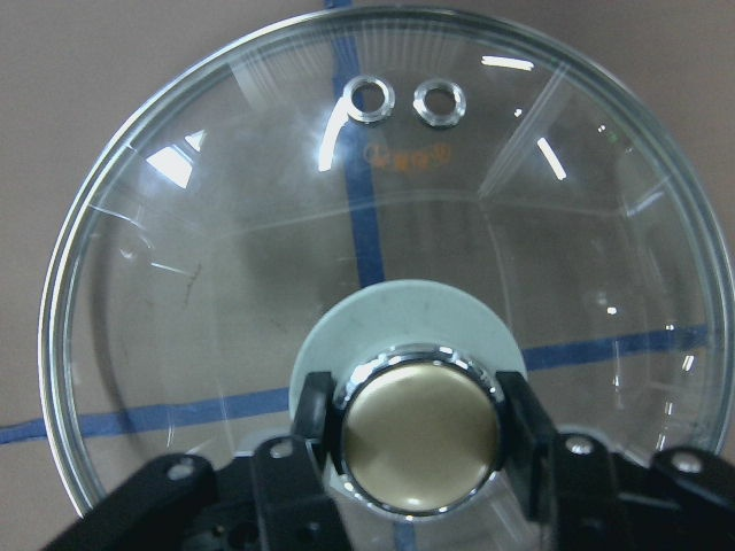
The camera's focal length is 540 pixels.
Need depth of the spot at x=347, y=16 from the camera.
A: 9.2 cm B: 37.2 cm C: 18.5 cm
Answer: C
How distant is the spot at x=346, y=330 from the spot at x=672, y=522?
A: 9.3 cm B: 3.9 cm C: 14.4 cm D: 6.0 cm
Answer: A
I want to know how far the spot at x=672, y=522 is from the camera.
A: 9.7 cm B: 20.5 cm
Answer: A
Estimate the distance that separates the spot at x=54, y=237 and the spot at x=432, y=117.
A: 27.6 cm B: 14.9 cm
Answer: B
